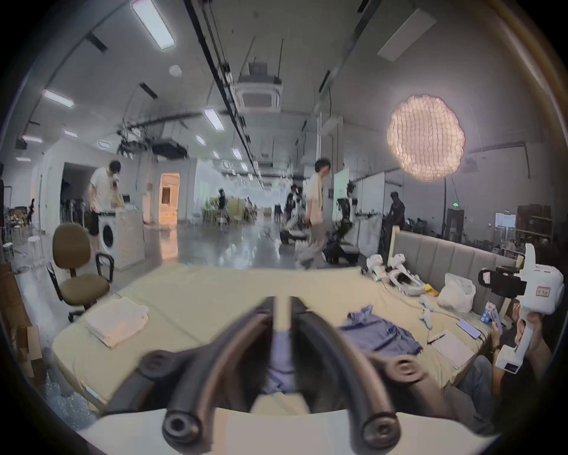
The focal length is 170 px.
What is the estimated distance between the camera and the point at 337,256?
2.871 metres

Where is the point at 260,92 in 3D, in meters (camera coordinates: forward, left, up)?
(2.563, 0.477, 2.641)

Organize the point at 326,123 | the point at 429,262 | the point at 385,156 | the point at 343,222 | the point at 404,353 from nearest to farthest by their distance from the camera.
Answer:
the point at 404,353 < the point at 429,262 < the point at 343,222 < the point at 326,123 < the point at 385,156

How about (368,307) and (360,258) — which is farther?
(360,258)

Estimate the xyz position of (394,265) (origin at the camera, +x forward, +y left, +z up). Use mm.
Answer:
(1155, -895, -304)

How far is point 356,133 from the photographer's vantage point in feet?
21.122

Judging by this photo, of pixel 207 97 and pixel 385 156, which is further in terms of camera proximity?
pixel 385 156

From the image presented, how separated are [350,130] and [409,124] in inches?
259.68

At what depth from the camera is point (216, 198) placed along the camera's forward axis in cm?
667.5

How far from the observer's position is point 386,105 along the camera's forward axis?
4231mm

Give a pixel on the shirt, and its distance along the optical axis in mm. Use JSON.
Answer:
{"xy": [380, 333], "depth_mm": 519}

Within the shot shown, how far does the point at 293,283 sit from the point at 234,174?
24.138 ft

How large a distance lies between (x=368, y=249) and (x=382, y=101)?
5.225 meters

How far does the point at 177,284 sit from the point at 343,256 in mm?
2662

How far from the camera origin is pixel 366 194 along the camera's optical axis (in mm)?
3366

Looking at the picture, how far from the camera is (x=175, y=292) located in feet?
2.391

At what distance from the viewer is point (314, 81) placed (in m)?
3.946

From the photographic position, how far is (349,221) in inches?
115.69
